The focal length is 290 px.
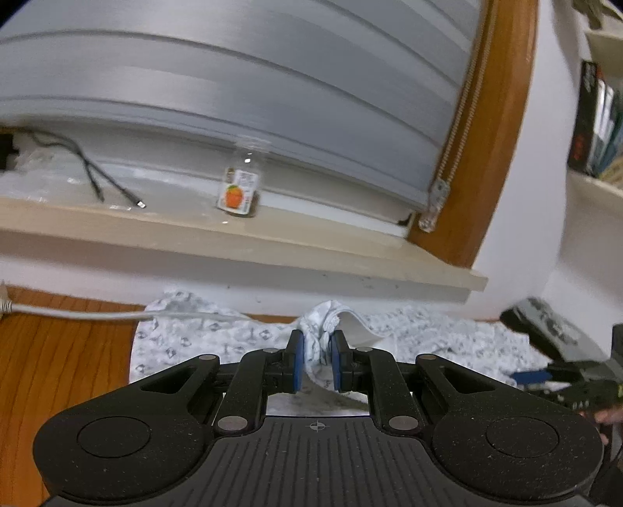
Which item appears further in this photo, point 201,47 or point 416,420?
point 201,47

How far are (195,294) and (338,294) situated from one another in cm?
18.9

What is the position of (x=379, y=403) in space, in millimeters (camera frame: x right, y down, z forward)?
(16, 36, 68)

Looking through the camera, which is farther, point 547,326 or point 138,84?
point 547,326

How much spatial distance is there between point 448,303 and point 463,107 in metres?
0.36

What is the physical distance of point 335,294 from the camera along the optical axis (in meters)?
0.39

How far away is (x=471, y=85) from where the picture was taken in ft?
1.28

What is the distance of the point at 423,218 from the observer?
47.2cm

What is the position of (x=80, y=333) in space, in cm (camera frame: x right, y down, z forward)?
(-22.6, 6.4, 20.3)

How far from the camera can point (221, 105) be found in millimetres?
290

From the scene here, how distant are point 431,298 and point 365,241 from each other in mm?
182

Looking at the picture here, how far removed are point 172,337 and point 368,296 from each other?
0.28m

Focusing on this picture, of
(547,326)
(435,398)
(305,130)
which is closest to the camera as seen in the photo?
(435,398)

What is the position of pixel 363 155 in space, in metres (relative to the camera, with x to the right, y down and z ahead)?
(0.066, -0.159, 0.393)

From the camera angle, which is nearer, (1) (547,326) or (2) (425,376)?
(2) (425,376)

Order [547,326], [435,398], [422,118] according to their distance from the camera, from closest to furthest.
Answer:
[435,398]
[422,118]
[547,326]

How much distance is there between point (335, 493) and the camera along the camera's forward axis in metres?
0.04

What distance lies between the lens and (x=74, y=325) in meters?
0.21

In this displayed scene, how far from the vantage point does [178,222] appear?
234 millimetres

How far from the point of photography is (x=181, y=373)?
8.3 centimetres

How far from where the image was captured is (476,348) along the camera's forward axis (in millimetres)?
424

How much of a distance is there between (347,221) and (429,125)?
0.704 ft

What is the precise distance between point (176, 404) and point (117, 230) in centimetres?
20.9
